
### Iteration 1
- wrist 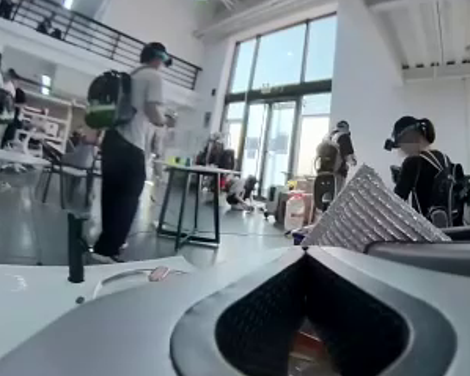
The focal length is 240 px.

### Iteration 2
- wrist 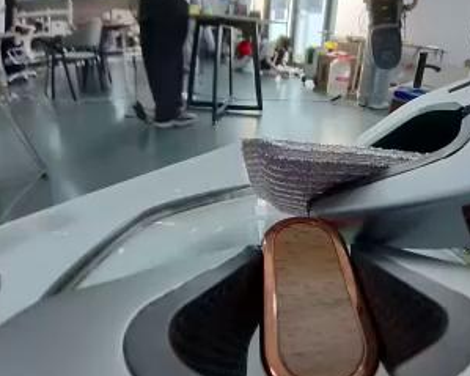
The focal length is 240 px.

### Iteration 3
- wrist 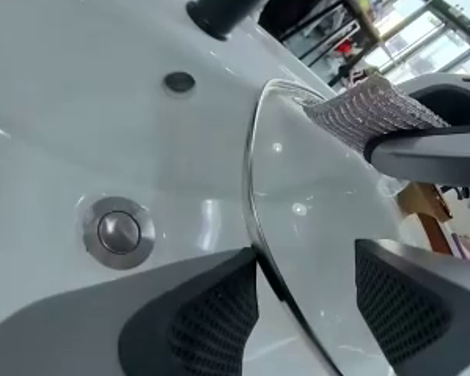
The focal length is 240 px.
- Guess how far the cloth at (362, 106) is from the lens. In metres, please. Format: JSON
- {"answer_m": 0.11}
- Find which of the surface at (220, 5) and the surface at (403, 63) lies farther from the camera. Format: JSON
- {"answer": "surface at (403, 63)"}
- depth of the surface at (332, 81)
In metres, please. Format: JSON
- {"answer_m": 1.69}
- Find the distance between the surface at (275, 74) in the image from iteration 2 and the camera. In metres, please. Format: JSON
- {"answer_m": 3.48}
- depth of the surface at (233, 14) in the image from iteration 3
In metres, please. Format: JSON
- {"answer_m": 0.16}
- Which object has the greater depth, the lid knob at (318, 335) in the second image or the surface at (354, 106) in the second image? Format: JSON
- {"answer": "surface at (354, 106) in the second image"}
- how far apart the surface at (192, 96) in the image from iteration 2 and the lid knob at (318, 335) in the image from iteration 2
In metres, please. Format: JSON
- {"answer_m": 2.10}
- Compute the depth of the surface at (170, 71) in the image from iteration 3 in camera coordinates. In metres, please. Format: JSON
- {"answer_m": 0.15}
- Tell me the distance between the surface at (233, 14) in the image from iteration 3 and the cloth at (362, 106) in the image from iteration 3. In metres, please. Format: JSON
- {"answer_m": 0.13}
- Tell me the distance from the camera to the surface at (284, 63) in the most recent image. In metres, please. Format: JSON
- {"answer_m": 0.25}
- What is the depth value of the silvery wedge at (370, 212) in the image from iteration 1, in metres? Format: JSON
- {"answer_m": 0.13}
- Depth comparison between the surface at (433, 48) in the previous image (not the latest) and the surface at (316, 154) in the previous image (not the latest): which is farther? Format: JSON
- {"answer": "surface at (433, 48) in the previous image (not the latest)"}
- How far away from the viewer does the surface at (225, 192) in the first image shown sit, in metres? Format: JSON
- {"answer_m": 4.75}
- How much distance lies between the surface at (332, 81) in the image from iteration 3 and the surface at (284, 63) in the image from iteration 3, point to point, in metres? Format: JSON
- {"answer_m": 1.77}
